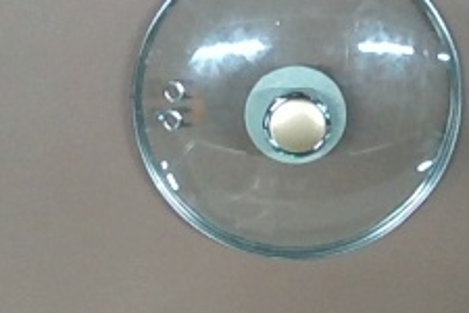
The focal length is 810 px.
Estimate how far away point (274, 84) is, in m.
0.56
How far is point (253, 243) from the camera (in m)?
0.62
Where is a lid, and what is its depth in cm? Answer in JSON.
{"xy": [299, 76], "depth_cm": 56.6}
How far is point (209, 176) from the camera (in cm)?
61.2
